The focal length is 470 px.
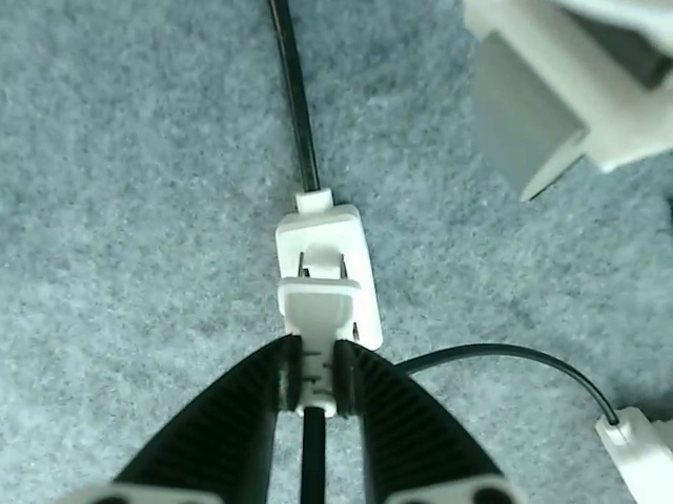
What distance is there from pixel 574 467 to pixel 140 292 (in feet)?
0.639

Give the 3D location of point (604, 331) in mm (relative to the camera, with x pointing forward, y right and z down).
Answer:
(174, 93, 29)

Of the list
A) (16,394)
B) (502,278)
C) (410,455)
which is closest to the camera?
(410,455)

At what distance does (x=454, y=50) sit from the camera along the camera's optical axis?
13.7 cm

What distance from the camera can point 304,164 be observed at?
0.152m

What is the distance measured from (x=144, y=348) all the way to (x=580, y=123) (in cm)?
17.9

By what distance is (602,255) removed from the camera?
0.161m

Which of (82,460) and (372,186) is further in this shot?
(82,460)

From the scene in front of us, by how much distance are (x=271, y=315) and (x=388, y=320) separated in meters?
0.045

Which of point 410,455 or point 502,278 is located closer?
point 410,455

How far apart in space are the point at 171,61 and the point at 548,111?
0.116 meters

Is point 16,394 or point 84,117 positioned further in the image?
point 16,394

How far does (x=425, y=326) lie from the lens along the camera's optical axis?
0.178 meters

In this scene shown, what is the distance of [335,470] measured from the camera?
0.703 feet

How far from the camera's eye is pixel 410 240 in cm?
16.4

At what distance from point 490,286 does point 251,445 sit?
108 mm

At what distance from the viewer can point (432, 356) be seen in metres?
0.169

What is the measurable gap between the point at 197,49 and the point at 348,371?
10.4cm

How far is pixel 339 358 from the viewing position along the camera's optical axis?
11.6 cm

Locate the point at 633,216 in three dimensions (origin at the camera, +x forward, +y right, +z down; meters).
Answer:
(0.155, 0.092, -0.012)

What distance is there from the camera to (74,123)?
155 mm

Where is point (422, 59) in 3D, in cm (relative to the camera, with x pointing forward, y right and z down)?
(13.9, 2.1, -5.6)

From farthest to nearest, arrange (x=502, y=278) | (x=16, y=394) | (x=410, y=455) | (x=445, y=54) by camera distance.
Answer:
(x=16, y=394), (x=502, y=278), (x=445, y=54), (x=410, y=455)
